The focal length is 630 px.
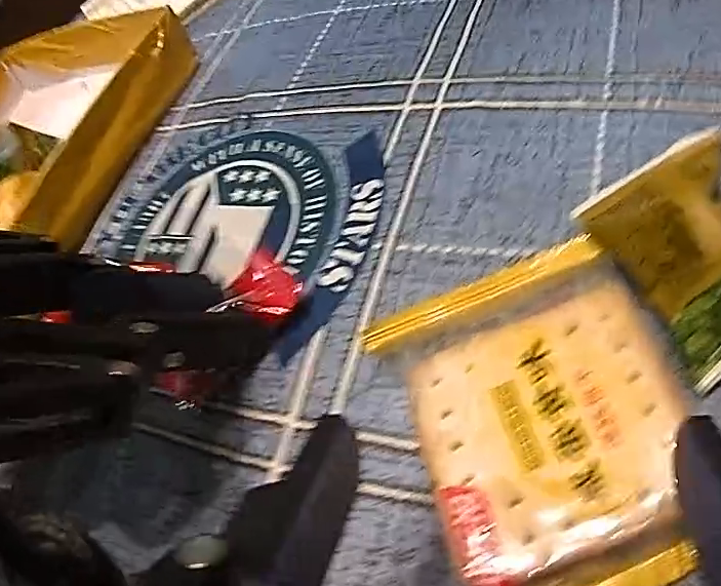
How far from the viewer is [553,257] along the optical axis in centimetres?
17.7

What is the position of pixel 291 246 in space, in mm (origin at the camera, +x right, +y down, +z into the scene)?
(-26, -17, 239)

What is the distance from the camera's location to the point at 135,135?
315 mm

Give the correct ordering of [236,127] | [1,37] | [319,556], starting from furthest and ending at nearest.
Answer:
[1,37] > [236,127] > [319,556]

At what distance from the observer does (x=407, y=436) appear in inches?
7.09

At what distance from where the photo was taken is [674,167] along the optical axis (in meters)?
0.160

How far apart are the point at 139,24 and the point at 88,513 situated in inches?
10.79

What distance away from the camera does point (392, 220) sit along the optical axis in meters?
0.226

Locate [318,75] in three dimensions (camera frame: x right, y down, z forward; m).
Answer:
(-0.024, -0.104, 0.296)

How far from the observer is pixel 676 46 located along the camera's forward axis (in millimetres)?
220

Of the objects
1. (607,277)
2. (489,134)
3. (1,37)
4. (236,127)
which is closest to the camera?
(607,277)

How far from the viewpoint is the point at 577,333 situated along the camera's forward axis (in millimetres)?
156

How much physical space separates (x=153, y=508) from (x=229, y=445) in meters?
0.037

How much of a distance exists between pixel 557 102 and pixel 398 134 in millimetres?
65

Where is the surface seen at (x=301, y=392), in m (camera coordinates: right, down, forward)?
(-0.020, 0.032, 0.203)

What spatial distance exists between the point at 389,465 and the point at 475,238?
0.080 m

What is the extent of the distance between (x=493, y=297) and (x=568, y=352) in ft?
0.098

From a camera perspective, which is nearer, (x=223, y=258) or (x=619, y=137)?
(x=619, y=137)

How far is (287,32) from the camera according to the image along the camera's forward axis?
0.333 m

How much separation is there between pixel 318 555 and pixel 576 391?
0.082m

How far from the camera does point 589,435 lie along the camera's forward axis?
5.54 inches

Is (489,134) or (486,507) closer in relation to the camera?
(486,507)

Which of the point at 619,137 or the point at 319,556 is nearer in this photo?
the point at 319,556
